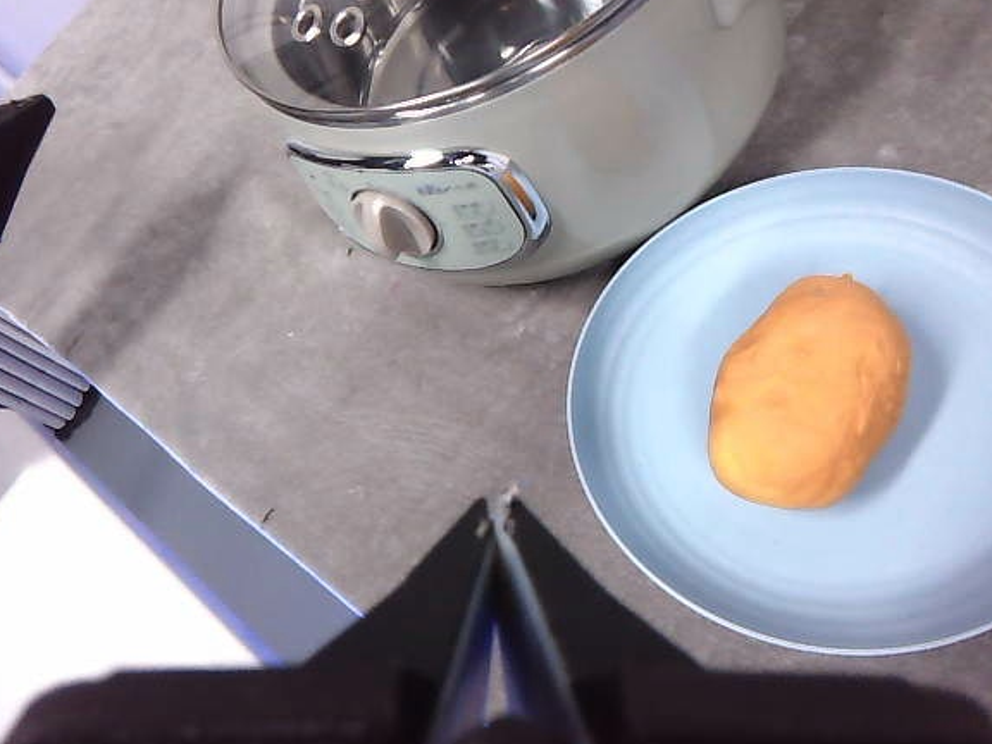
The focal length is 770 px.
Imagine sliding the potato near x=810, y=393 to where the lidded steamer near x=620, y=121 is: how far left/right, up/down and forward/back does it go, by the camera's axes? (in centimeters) Left 5.8 cm / up 10.4 cm / forward 3.5 cm.
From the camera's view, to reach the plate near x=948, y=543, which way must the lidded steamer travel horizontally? Right.
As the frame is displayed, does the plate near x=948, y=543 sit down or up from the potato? Down.
